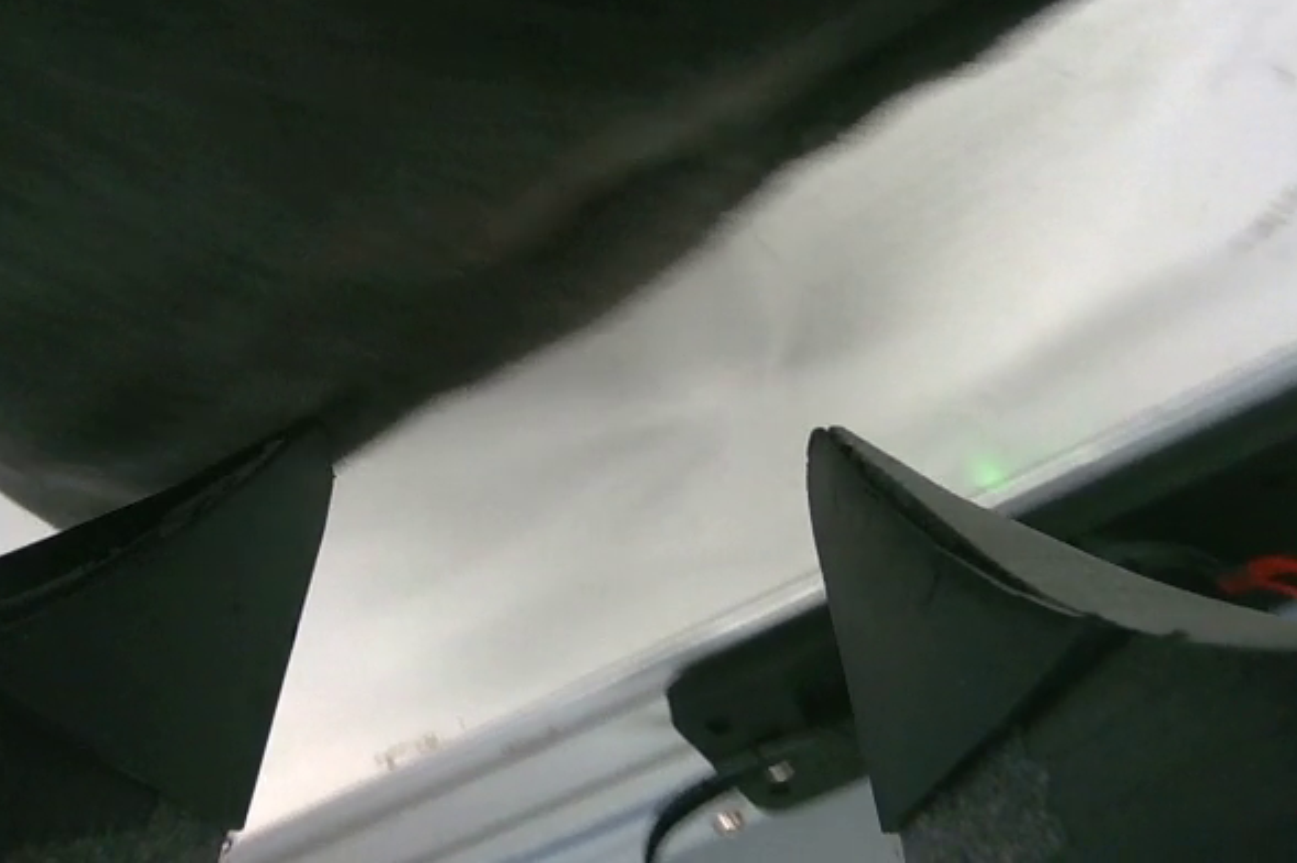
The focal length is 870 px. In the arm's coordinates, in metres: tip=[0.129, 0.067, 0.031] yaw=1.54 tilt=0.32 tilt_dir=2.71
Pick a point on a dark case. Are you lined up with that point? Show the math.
Dark case: pixel (344, 93)
Where the gripper would land: (567, 387)
Gap right in the picture ≈ -0.030 m
Gap up in the picture ≈ 0.059 m
Picture right, in the arm's axes = (cos(yaw), sin(yaw)) = (cos(1.54), sin(1.54)) = (0.031, 1.000)
Picture up, in the arm's axes = (-sin(yaw), cos(yaw)) = (-1.000, 0.031)
Move = gap right × picture right + gap up × picture up = -0.030 × (0.031, 1.000) + 0.059 × (-1.000, 0.031) = (-0.060, -0.028) m
Target = tip + move = (0.129, 0.067) + (-0.060, -0.028) = (0.069, 0.039) m
Length of the move = √((-0.060)² + (-0.028)²) = 0.066 m
Lined up (within 0.02 m)? 0.066 ≥ 0.02, so no
